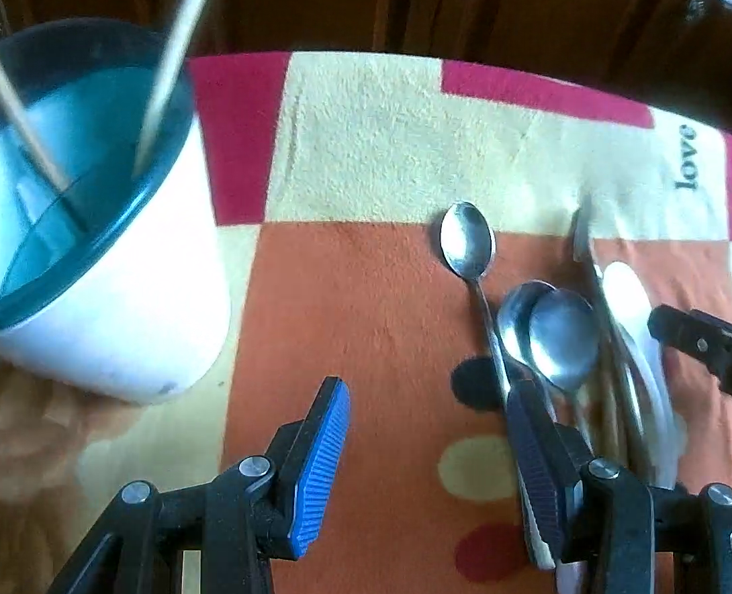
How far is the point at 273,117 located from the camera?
22.5 centimetres

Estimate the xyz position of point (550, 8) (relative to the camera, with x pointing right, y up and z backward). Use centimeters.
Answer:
(26.7, 45.1, -47.9)

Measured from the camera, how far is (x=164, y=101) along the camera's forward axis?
0.346 ft

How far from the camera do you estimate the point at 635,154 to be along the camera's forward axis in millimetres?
231

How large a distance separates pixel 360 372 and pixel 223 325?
0.229 ft

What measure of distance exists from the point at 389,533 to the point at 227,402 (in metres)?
0.093

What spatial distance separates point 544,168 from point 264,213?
0.565ft

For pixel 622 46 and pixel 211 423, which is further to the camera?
pixel 622 46

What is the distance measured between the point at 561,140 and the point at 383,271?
14.5 cm

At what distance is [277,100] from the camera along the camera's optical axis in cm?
22.3

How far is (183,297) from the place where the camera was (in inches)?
5.32

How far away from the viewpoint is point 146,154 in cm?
10.9

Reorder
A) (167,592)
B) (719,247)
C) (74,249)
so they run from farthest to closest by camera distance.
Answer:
(719,247) → (74,249) → (167,592)

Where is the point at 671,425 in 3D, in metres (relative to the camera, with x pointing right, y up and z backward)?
(0.162, -0.071, -0.171)

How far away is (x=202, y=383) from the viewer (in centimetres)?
18.6

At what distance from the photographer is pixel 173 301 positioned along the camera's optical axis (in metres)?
0.130

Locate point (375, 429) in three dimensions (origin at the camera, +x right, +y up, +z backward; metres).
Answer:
(0.003, -0.059, -0.179)

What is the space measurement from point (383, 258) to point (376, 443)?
0.096m

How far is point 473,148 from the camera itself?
231mm

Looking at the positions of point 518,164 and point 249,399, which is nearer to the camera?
point 249,399

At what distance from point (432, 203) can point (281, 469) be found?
0.183 meters

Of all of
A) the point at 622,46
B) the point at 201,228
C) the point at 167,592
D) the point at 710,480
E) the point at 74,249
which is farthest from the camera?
the point at 622,46

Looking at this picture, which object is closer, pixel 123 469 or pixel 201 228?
pixel 201 228
